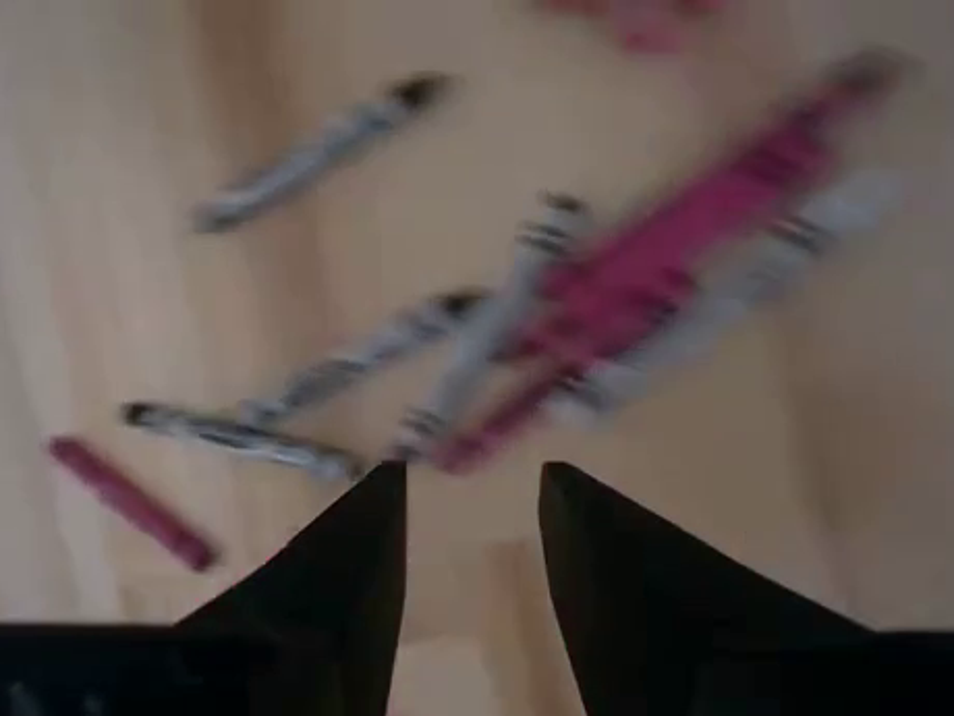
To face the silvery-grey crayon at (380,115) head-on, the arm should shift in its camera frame up.
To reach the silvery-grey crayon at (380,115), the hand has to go left.
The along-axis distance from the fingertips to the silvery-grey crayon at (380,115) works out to 11.2 centimetres.
